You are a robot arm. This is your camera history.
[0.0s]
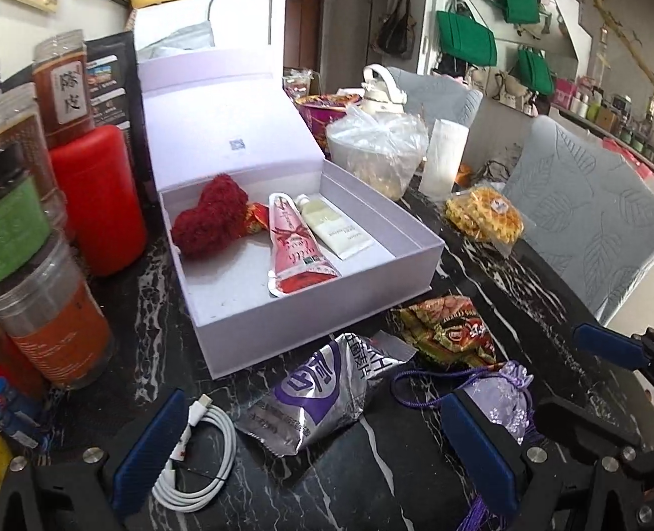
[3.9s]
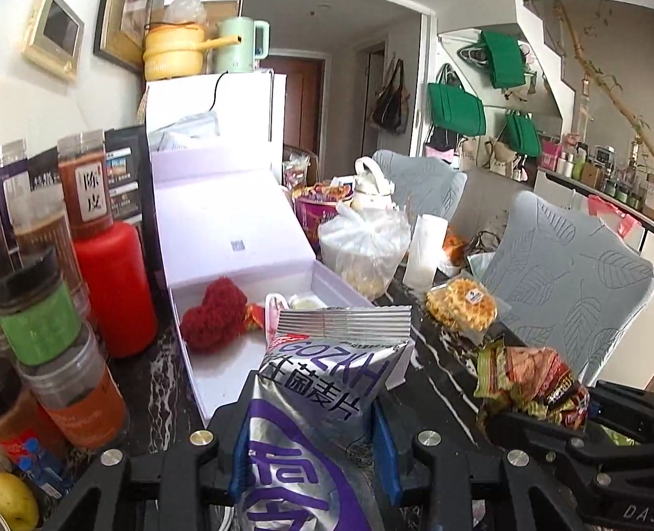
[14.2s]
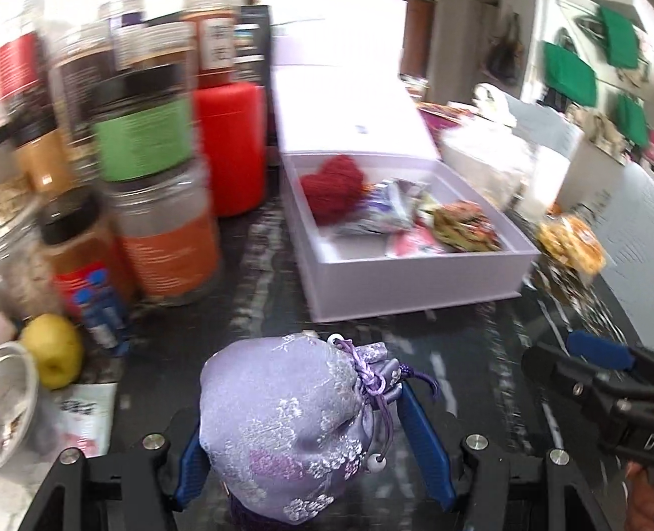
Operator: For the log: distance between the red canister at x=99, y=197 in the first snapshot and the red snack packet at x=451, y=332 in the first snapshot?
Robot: 32.9 cm
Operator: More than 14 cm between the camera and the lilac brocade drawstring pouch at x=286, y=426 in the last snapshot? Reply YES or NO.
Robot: NO
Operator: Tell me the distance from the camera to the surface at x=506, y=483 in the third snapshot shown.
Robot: 5.1 cm
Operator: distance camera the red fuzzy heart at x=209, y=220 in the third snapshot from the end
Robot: 26.6 cm
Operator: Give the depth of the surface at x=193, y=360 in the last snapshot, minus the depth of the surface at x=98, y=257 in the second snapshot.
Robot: -5.4 cm
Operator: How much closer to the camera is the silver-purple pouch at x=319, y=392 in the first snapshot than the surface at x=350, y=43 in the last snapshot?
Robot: 26.2 cm
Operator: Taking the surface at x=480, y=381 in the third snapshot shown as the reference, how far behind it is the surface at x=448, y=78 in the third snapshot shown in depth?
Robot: 262.4 cm
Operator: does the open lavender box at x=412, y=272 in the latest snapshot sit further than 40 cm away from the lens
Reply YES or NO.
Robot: NO
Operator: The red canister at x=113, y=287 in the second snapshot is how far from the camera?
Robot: 27.6 cm
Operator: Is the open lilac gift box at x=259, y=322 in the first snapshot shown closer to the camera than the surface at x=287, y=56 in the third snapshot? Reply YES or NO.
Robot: YES
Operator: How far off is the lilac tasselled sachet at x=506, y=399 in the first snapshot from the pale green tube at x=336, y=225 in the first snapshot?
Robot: 25.2 cm
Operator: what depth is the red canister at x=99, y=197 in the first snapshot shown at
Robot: 23.1 cm
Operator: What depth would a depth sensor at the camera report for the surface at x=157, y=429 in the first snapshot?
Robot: 7.5 cm
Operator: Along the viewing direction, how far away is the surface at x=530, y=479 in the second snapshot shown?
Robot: 5.1 cm
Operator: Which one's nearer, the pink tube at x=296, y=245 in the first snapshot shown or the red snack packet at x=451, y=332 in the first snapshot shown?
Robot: The red snack packet
